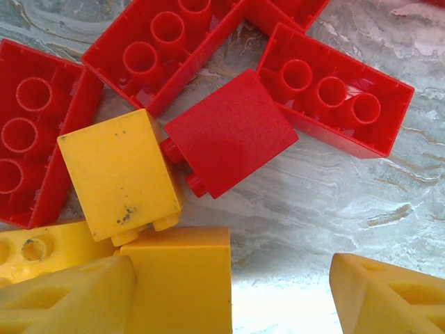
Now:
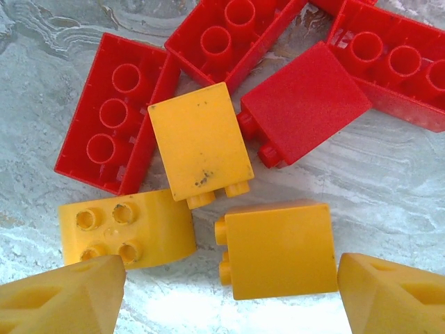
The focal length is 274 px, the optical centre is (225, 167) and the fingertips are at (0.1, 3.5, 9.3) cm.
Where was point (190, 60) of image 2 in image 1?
[111, 78]
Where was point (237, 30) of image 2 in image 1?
[164, 48]
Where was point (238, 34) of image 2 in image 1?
[167, 51]
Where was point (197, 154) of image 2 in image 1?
[118, 189]
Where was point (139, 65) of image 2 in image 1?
[50, 79]
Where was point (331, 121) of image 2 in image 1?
[257, 155]
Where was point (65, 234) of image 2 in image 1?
out of view
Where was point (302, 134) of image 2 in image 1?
[227, 167]
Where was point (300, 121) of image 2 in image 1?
[225, 154]
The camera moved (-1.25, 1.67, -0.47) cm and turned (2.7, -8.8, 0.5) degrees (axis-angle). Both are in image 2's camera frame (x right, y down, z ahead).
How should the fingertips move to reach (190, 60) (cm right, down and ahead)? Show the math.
In image 1: (111, 78)
Lens distortion: small
With the camera's turn undone = (111, 78) rotated by (-2.7, 8.8, -0.5) degrees = (158, 97)
Parallax in y = 97 - 60 = 37 px
Pixels from centre = 97 - 167 = -70 px
Depth = (focal length * move down - pixels from centre * move ahead) / parallax = (274 * 1.67 - (-70) * (-0.47)) / 37 = (457.58 - 32.9) / 37 = 424.68 / 37 = 11.5 cm
Right of the camera = (x - centre x) * depth / focal length = (190 - 225) * 11.5 / 274 = -1.5 cm
Down from the camera = (y - centre y) * depth / focal length = (60 - 167) * 11.5 / 274 = -4.5 cm
Offset = (right, down, depth) - fingertips = (-1.5, -4.5, 11.5) - (0.1, 3.5, 9.3) = (-1.6, -8.0, 2.2) cm
Between the fingers? no
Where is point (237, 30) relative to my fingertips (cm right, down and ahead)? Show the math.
In image 1: (164, 48)
Lens distortion: small
With the camera's turn undone = (164, 48) rotated by (-2.7, 8.8, -0.5) degrees = (207, 66)
Parallax in y = 66 - 30 = 36 px
Pixels from centre = 66 - 167 = -101 px
Depth = (focal length * move down - pixels from centre * move ahead) / parallax = (274 * 1.67 - (-101) * (-0.47)) / 36 = (457.58 - 47.47) / 36 = 410.11 / 36 = 11.4 cm
Right of the camera = (x - centre x) * depth / focal length = (237 - 225) * 11.4 / 274 = 0.5 cm
Down from the camera = (y - centre y) * depth / focal length = (30 - 167) * 11.4 / 274 = -5.7 cm
Offset = (right, down, depth) - fingertips = (0.5, -5.7, 11.4) - (0.1, 3.5, 9.3) = (0.4, -9.2, 2.1) cm
Between the fingers? no
